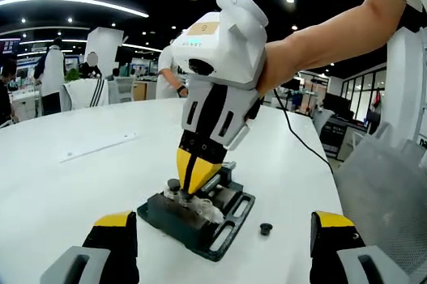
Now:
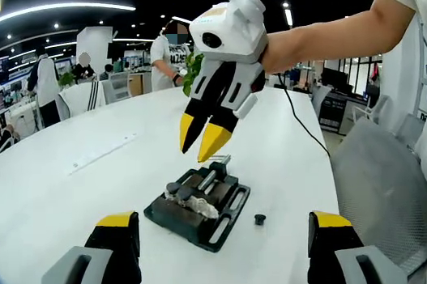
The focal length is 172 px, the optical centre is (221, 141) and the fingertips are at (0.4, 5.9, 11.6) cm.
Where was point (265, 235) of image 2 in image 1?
[269, 245]
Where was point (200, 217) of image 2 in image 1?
[203, 219]
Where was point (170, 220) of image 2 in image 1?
[167, 221]
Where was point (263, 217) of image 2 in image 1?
[270, 226]
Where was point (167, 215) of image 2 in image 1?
[164, 215]
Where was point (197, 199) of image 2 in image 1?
[201, 199]
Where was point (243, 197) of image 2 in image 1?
[248, 206]
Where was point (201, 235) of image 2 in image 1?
[201, 240]
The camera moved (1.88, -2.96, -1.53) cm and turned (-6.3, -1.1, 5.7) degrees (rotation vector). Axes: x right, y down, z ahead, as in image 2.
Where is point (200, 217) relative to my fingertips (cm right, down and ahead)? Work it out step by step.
Match in image 1: (203, 219)
Lens distortion: small
Corrected for the turn = (203, 219) rotated by (6.3, 1.1, -5.7) degrees = (214, 198)
Disparity in y = 198 - 217 = -19 px
Pixels from centre = 198 - 141 = 57 px
Depth = (focal length * move down - pixels from centre * move ahead) / disparity = (172 * (-2.96) - 57 * (-1.53)) / (-19) = (-509.12 - (-87.21)) / (-19) = -421.91 / (-19) = 22.2 cm
Right of the camera ~ -2.9 cm
Down from the camera ~ 10.6 cm
From the fingertips = (right, down, depth) - fingertips = (-2.9, 10.6, 22.2) - (0.4, 5.9, 11.6) = (-3.3, 4.7, 10.6) cm
Would closing now pinch that exact spot? no
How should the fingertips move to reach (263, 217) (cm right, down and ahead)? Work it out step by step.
Match in image 1: (270, 226)
Lens distortion: too large to triangulate
Depth ~ 25.4 cm
Right of the camera ~ 6.9 cm
Down from the camera ~ 12.3 cm
From the fingertips = (right, down, depth) - fingertips = (6.9, 12.3, 25.4) - (0.4, 5.9, 11.6) = (6.5, 6.4, 13.8) cm
Would closing now pinch that exact spot? no
